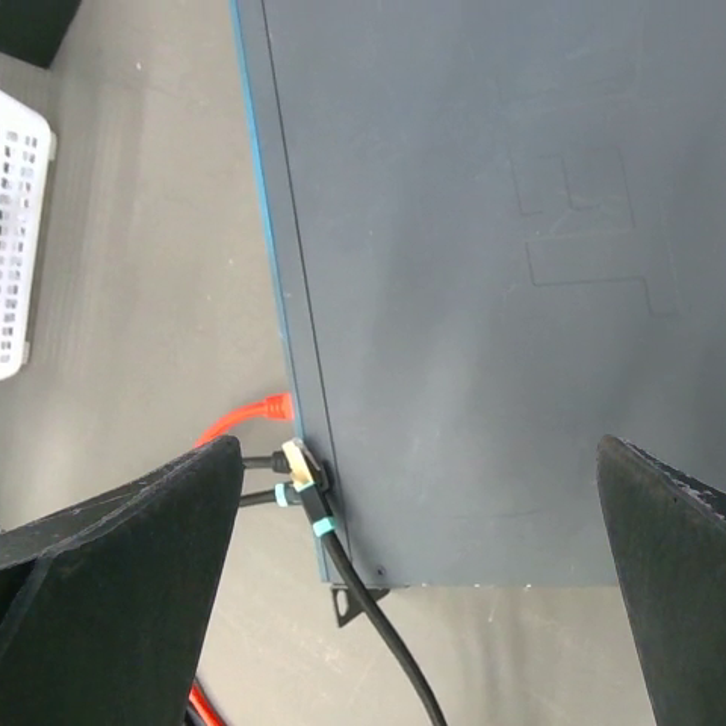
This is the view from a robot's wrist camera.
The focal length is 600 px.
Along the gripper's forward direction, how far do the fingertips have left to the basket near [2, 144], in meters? 0.264 m along the approach axis.
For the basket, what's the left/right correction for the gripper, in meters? I'd say 0.266 m to the left.
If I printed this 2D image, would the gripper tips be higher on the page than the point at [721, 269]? No.
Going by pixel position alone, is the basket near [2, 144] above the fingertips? Yes.
